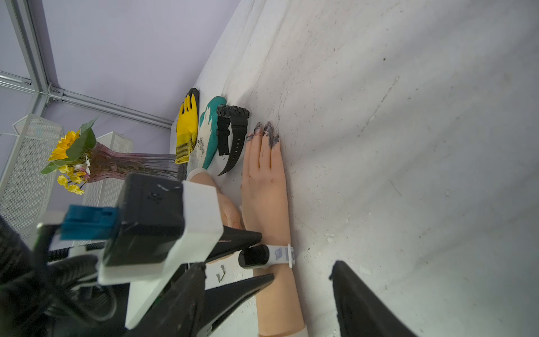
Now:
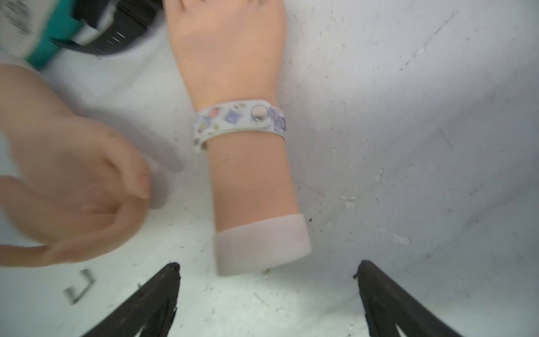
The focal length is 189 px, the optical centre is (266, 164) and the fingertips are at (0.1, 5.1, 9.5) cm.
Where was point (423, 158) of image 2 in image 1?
[378, 204]
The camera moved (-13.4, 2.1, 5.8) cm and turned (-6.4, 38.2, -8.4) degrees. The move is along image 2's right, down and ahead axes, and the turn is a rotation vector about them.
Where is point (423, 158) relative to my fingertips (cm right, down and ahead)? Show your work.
Match in image 1: (378, 204)
Lens distortion: small
Without the rotation = (378, 204) rotated by (6.4, -38.2, 8.4) degrees = (236, 183)
Shift in x = 236 - 423 = -187 px
Pixels from centre = 236 - 266 = -30 px
Depth = (focal length * move right - pixels from centre * move ahead) / shift = (189 * (-13.4) - (-30) * 5.8) / (-187) = (-2532.6 - (-174)) / (-187) = -2358.6 / (-187) = 12.6 cm
Right of the camera = (x - centre x) * depth / focal length = (423 - 266) * 12.6 / 189 = 10.5 cm
Down from the camera = (y - centre y) * depth / focal length = (158 - 164) * 12.6 / 189 = -0.4 cm
From the fingertips = (right, down, depth) - fingertips = (10.5, -0.4, 12.6) - (0.1, 5.1, 9.5) = (10.4, -5.5, 3.1) cm
Between the fingers? no
